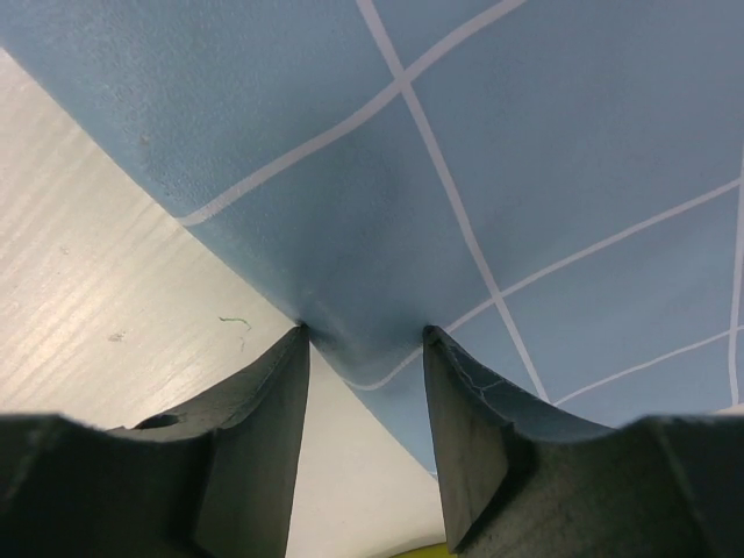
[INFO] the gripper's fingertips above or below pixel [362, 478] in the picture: above
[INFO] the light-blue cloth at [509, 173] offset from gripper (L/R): 41 mm right
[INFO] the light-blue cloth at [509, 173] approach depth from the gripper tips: 22 mm
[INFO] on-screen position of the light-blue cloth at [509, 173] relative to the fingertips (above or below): above
